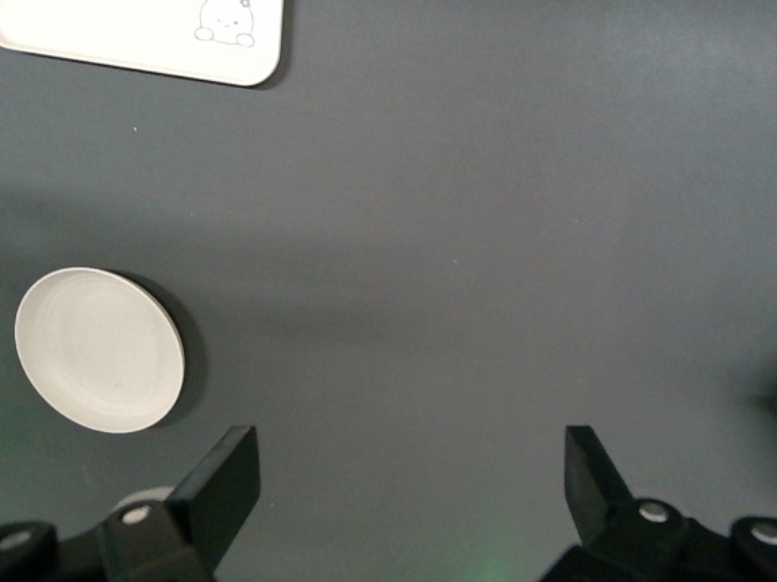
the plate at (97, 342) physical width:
20 centimetres.
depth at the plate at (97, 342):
60 centimetres.
